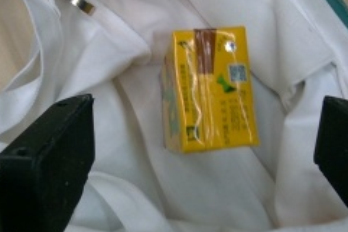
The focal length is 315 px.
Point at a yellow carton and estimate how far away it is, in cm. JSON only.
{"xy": [210, 89], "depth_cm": 16.0}
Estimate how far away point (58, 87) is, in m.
0.222
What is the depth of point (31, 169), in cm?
6.3
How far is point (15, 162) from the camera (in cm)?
6.3
